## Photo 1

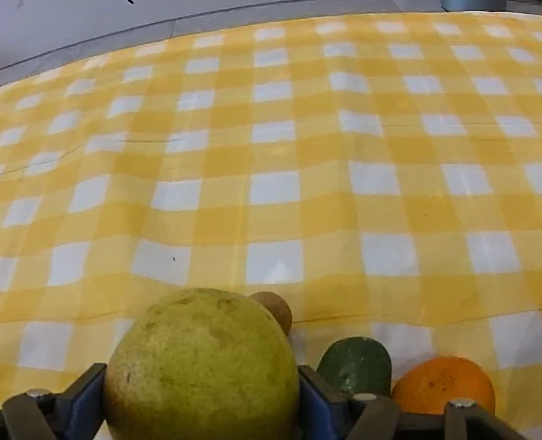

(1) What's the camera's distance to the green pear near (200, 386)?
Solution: 4.0 in
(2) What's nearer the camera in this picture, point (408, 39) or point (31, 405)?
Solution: point (31, 405)
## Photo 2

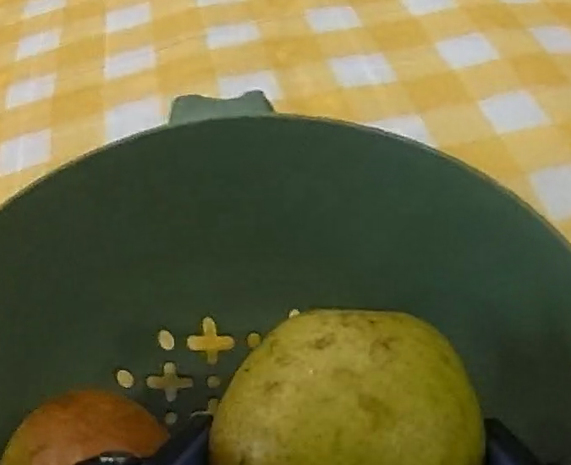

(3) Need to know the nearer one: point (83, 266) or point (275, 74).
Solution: point (83, 266)
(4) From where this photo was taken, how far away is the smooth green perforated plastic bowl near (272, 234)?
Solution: 8.2 in
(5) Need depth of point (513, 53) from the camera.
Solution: 13.2 in
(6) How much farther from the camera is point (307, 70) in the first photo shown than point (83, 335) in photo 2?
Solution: 6.4 in
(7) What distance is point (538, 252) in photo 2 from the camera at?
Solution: 6.2 in
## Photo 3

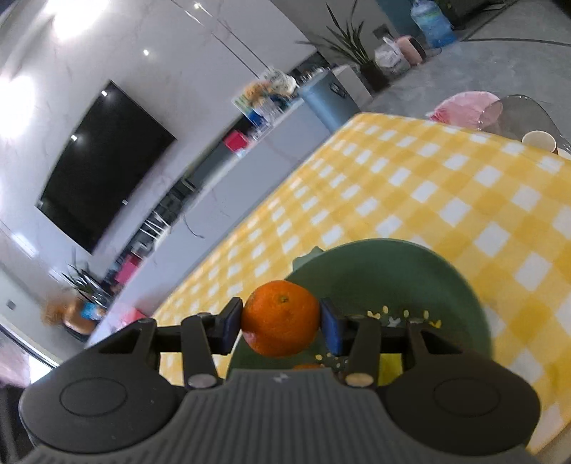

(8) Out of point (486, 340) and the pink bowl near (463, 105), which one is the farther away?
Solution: the pink bowl near (463, 105)
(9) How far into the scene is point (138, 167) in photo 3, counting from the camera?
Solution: 65.6 in
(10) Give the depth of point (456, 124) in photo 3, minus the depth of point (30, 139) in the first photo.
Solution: 10.1 in
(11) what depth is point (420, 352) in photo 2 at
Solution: 4.6 in
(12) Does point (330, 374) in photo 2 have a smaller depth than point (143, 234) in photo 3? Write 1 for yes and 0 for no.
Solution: 1
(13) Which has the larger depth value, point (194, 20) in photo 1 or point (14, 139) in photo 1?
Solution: point (194, 20) in photo 1
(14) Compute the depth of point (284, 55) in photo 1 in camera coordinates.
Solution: 15.4 in
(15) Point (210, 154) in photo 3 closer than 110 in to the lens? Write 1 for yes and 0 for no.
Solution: 1
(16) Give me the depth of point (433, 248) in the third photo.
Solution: 9.2 in
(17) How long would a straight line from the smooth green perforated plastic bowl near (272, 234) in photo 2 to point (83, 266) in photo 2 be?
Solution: 2.5 in
